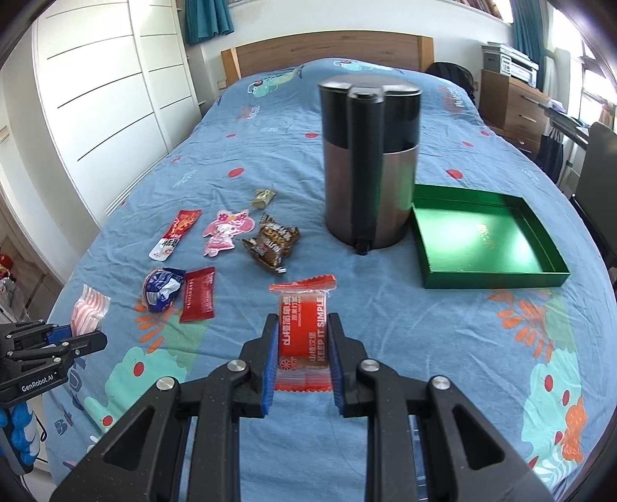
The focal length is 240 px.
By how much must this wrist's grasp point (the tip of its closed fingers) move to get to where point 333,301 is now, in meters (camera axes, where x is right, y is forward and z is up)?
(0.038, 0.159, -0.015)

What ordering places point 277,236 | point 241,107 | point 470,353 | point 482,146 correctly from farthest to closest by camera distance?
point 241,107, point 482,146, point 277,236, point 470,353

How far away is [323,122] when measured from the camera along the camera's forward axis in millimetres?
266

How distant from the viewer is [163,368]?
0.824ft

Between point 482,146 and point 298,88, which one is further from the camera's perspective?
point 298,88

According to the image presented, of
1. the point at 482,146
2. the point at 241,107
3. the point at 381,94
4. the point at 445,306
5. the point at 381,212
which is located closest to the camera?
the point at 381,94

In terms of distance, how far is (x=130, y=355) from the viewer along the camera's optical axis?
0.266 metres

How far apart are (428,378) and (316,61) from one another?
1.476m

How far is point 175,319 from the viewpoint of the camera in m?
0.304

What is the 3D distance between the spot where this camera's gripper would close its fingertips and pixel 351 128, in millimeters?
165

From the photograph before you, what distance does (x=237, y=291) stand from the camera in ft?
1.061

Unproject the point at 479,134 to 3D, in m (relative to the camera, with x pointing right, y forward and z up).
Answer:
(0.724, 0.662, 0.506)

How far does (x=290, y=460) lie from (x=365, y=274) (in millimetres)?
245

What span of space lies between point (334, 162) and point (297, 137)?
0.472 m

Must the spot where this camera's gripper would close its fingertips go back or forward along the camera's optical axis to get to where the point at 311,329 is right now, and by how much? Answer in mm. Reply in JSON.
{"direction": "back", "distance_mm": 22}

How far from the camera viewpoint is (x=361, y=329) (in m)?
0.256

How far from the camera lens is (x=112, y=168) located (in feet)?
2.757

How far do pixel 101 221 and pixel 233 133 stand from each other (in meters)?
0.749

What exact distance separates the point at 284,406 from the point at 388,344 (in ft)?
0.428

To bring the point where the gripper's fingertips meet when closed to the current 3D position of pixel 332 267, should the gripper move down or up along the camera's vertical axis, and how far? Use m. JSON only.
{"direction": "up", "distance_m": 0.025}

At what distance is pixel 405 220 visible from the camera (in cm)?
33.8

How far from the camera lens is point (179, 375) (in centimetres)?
24.4

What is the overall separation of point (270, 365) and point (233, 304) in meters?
0.243

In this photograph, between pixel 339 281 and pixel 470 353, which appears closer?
pixel 470 353

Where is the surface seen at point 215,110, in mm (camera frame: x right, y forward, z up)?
(-508, 1141, 878)

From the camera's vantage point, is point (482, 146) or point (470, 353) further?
point (482, 146)

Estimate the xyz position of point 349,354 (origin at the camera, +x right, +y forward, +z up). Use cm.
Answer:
(1.8, 8.2, -3.5)
